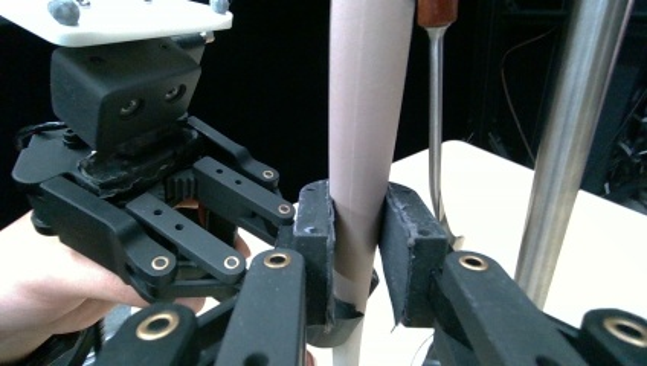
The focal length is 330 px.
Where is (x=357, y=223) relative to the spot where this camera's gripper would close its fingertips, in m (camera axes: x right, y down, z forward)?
(0.000, 0.004, -0.025)

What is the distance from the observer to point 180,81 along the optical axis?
0.502 feet

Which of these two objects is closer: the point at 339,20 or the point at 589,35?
the point at 339,20

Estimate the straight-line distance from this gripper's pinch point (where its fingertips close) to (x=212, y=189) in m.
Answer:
0.079

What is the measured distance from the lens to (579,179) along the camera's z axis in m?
0.145

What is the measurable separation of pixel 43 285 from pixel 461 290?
0.177 metres

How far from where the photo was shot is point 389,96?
0.074 meters

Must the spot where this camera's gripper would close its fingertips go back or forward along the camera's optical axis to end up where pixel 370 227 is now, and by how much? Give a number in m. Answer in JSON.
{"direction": "back", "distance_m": 0.023}

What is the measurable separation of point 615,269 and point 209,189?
1.371 ft

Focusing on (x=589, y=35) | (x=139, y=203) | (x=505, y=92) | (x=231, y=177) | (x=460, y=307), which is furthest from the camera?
(x=505, y=92)

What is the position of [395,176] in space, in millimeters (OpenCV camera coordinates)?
(123, -11, 562)

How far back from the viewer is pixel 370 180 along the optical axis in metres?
0.083

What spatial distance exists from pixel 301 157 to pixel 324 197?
1.118m

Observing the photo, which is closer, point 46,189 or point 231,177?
point 46,189

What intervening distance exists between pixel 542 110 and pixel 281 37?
3.292 feet

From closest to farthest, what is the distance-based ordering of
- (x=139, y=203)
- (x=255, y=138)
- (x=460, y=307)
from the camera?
(x=460, y=307), (x=139, y=203), (x=255, y=138)

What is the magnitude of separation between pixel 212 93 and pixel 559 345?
104.1 cm

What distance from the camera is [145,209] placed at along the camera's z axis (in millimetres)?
134

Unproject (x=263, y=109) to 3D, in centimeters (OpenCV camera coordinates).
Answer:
(-19.2, -23.7, 106.5)

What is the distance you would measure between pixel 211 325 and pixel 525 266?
0.580ft

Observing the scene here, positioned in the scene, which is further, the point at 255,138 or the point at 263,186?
the point at 255,138

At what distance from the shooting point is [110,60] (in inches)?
5.07

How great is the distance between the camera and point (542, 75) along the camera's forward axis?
3.915 feet

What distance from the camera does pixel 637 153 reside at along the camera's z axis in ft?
4.081

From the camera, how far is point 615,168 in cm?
126.9

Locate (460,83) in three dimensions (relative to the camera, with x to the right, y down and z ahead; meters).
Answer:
(0.559, -0.407, 1.348)

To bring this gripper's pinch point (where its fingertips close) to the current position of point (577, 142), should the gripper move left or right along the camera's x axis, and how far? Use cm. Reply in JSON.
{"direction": "right", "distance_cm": 9.5}
